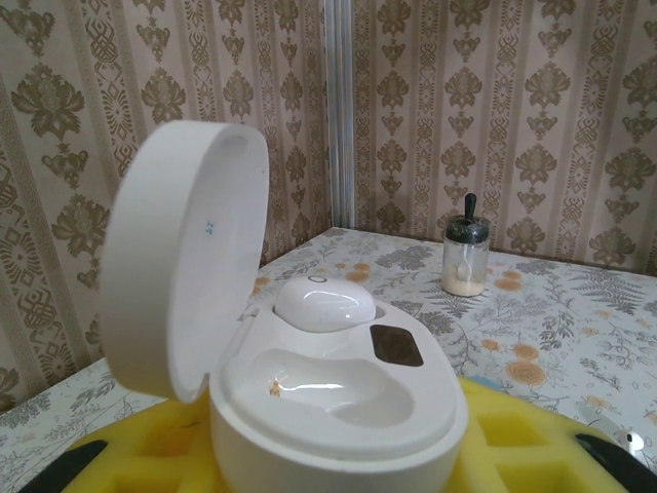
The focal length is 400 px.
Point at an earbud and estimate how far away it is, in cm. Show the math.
Position in the image: (315, 303)
Opposite edges: (275, 304), (375, 304)
Size in pixels = 375 − 275 = 100 px
Physical size ≈ 2.0 cm
Depth = focal length × physical size ÷ size in pixels = 400 × 2.0 ÷ 100 = 8.0 cm
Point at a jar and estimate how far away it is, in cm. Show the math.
Position in the image: (466, 233)
Opposite edges: (463, 296), (468, 194)
Size in pixels = √((468 − 463)² + (296 − 194)²) = 102 px
Physical size ≈ 15.1 cm
Depth = focal length × physical size ÷ size in pixels = 400 × 15.1 ÷ 102 = 59.2 cm
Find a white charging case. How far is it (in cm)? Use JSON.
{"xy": [350, 410], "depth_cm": 5.6}
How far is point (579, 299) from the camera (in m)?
0.58
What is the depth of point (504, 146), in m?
0.74
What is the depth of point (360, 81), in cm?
83.9
